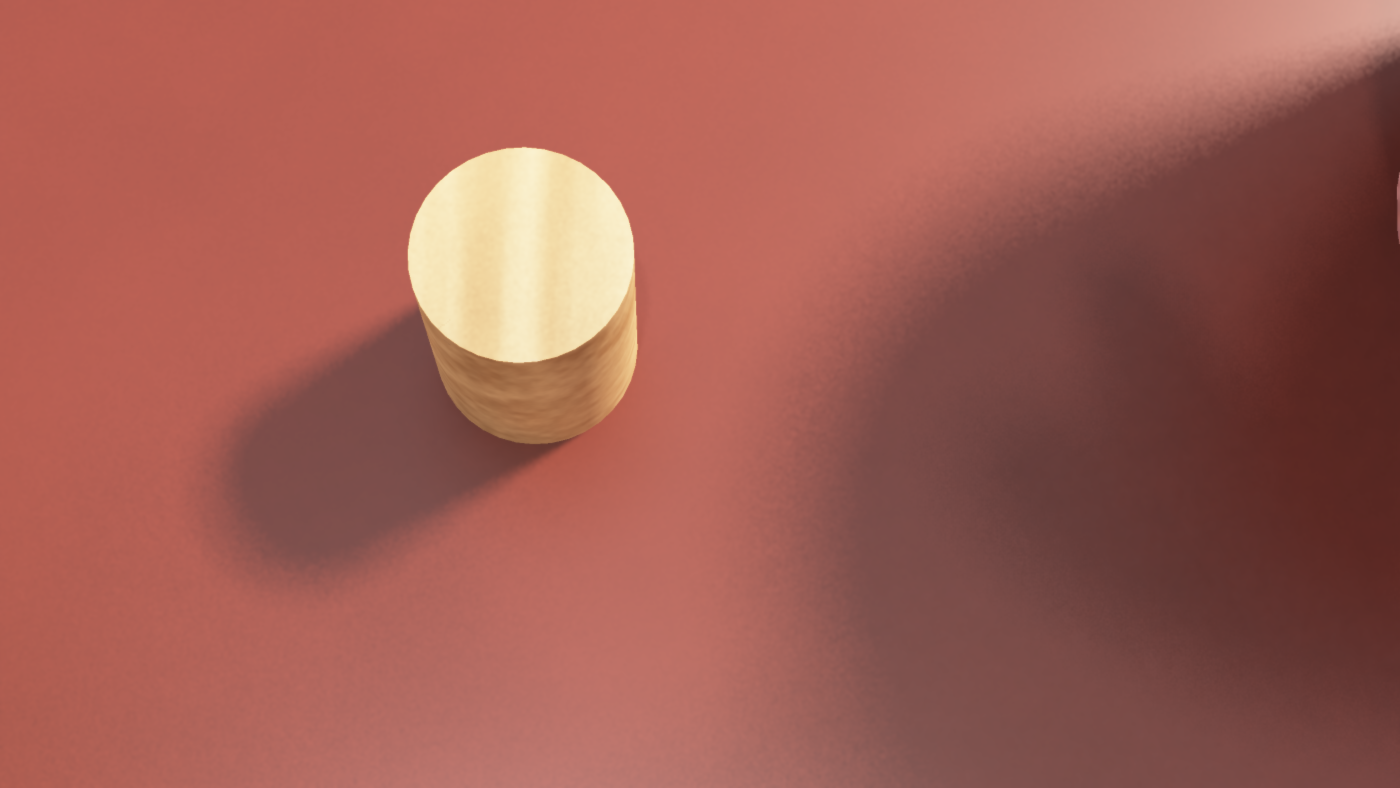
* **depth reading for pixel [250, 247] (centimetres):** 34.4
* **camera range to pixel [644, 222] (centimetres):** 34.6
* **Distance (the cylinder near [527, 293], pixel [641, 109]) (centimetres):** 5.7
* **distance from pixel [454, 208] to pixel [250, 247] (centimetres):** 5.1
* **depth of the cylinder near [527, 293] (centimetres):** 30.1
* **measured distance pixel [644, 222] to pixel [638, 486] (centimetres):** 3.7
